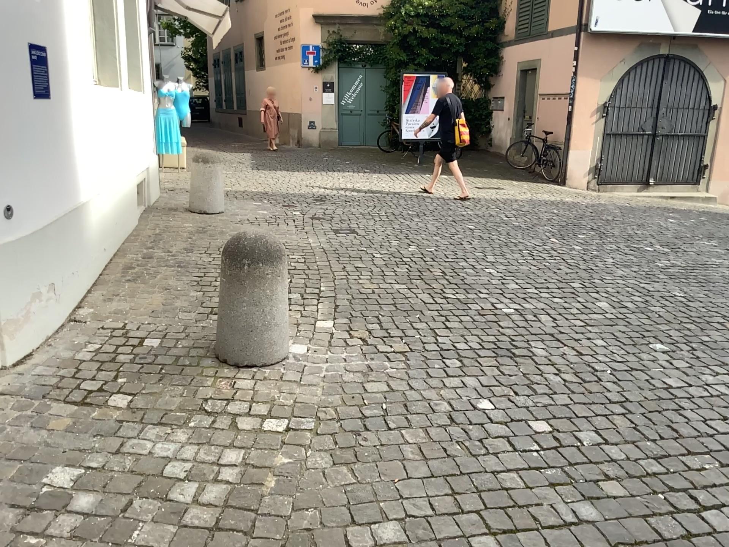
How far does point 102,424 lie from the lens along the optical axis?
8.30 ft

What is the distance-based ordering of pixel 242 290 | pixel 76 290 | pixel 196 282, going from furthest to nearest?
pixel 196 282 > pixel 76 290 > pixel 242 290

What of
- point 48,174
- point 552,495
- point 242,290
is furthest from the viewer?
point 48,174

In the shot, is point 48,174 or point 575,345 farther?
point 575,345

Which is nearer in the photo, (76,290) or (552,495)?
(552,495)

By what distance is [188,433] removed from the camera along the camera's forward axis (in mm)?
2508

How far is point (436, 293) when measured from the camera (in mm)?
4512

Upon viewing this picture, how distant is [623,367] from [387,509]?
195 centimetres

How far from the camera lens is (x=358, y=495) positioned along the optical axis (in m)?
2.18

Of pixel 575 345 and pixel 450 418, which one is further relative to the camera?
pixel 575 345

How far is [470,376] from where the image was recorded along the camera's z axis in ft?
10.5

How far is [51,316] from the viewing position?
3.27 meters

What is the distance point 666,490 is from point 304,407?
1.52 m

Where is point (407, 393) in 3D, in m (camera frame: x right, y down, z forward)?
(0.24, 0.58, 2.95)

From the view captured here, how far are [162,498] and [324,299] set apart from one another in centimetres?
226

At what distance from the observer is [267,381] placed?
117 inches

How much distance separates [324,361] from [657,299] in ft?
9.86

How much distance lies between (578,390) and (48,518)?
7.97 feet

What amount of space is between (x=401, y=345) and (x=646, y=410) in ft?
4.31

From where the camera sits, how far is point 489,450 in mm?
2529

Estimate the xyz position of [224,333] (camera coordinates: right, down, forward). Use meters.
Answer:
(-0.69, 0.31, 3.13)

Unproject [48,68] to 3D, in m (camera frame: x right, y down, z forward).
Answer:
(-1.72, -1.14, 3.37)

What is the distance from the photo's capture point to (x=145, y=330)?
348cm
